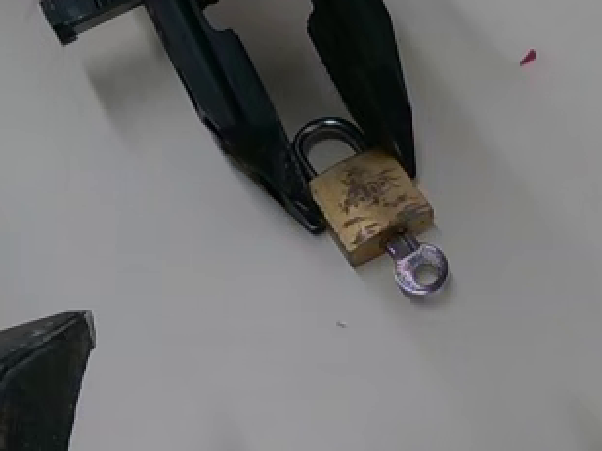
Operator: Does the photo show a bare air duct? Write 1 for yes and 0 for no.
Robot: 0
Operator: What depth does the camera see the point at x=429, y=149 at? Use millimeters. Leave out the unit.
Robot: 210
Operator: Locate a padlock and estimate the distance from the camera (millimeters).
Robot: x=370, y=207, 197 millimetres
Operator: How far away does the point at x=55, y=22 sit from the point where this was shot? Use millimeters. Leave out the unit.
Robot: 206
